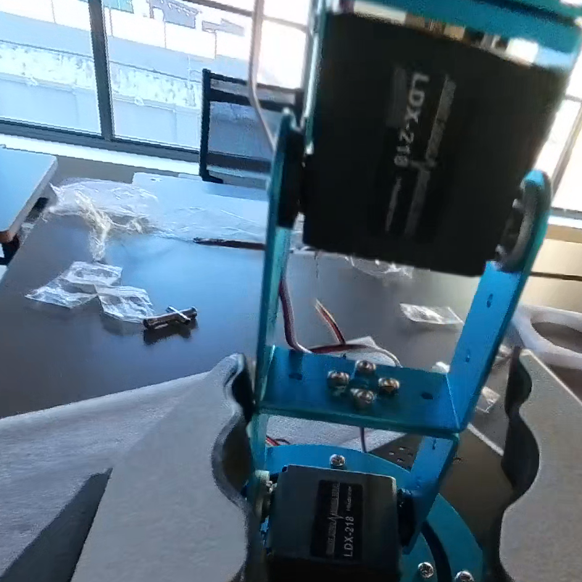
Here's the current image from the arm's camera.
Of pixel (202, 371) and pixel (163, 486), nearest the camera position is pixel (163, 486).
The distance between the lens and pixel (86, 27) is 3.39 m.
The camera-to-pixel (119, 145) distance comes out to 3.60 m.
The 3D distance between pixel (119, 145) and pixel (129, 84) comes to 0.35 m.
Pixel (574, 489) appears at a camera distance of 0.07 m.
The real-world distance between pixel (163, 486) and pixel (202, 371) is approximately 0.31 m.
